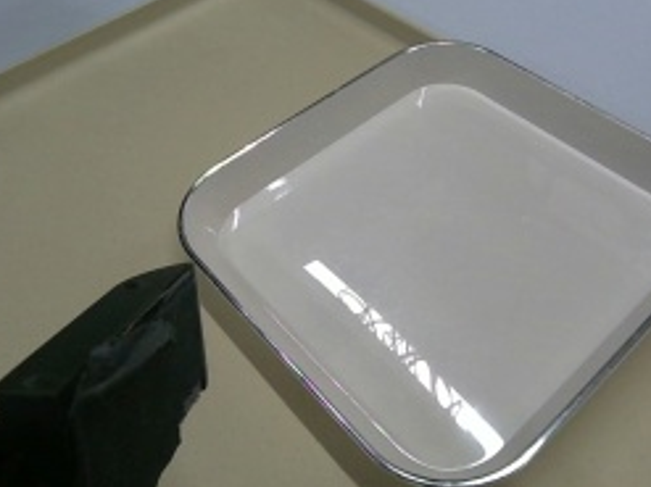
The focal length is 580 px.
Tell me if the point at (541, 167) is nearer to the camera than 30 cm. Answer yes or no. Yes
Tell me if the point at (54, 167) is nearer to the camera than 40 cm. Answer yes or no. Yes
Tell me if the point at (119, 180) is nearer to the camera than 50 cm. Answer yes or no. Yes
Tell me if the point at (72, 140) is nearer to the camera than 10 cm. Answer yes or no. No
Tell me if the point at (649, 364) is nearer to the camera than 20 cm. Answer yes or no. Yes
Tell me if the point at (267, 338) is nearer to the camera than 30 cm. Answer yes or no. Yes
